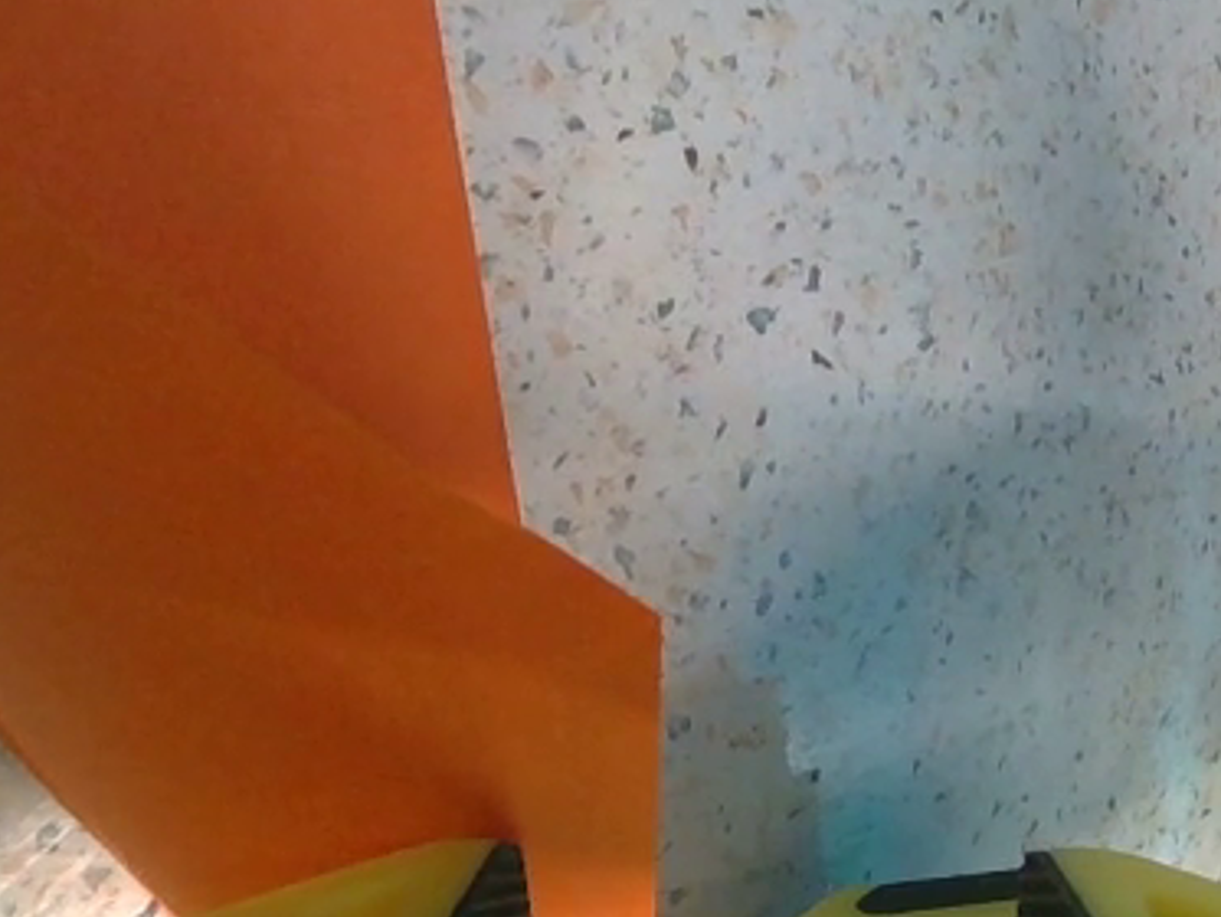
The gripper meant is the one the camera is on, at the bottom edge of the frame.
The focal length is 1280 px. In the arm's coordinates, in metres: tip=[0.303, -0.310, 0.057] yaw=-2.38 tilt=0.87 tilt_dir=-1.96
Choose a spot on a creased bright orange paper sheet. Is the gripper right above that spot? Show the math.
Creased bright orange paper sheet: at (96, 322)
Spot straight below the gripper: (581, 811)
Gap right in the picture ≈ -0.031 m
Gap up in the picture ≈ 0.042 m
Picture right, in the arm's axes = (cos(yaw), sin(yaw)) = (cos(-2.38), sin(-2.38)) = (-0.724, -0.690)
Picture up, in the arm's axes = (-sin(yaw), cos(yaw)) = (0.690, -0.724)
Move = gap right × picture right + gap up × picture up = -0.031 × (-0.724, -0.690) + 0.042 × (0.690, -0.724) = (0.051, -0.009) m
Target = tip + move = (0.303, -0.310) + (0.051, -0.009) = (0.354, -0.319) m
Distance to move = √(0.051² + (-0.009)²) = 0.052 m
Lined up (within 0.02 m)? 0.052 ≥ 0.02, so no
